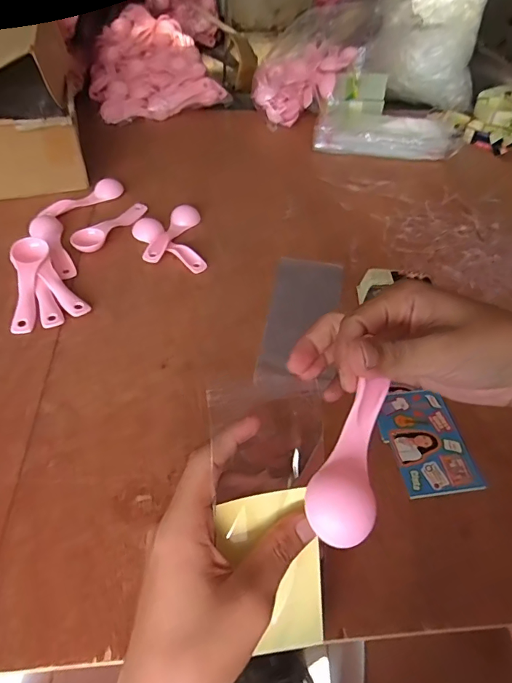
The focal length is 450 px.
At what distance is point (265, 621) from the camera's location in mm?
212

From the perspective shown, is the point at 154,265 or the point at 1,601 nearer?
the point at 1,601

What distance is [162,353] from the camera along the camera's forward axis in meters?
0.408

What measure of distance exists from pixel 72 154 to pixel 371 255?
0.390 m

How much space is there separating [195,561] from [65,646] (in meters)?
0.115

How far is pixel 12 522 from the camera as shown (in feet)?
0.991

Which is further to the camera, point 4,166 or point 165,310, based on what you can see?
point 4,166

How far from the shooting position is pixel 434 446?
353 mm

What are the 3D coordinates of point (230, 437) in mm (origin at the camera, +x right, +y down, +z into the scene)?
(-14, 52, 243)

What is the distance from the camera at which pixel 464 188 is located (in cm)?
64.6

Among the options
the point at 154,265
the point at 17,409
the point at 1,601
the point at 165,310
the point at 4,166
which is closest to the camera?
the point at 1,601

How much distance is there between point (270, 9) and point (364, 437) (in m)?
1.071

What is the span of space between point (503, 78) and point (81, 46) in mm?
933

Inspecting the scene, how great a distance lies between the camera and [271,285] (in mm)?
470

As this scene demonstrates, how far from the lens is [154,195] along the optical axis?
0.591 meters

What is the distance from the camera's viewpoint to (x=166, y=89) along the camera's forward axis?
2.533ft

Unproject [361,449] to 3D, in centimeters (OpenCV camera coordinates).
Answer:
(5.3, 5.4, 22.3)

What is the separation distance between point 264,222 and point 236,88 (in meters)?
0.410

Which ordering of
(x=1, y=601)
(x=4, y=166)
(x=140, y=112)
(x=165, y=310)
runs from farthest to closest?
(x=140, y=112)
(x=4, y=166)
(x=165, y=310)
(x=1, y=601)

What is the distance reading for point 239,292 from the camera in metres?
0.463

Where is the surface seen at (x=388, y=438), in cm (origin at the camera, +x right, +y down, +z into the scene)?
(10.6, 7.8, 35.7)

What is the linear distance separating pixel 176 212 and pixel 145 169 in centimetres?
13.6

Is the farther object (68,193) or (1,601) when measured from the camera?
(68,193)
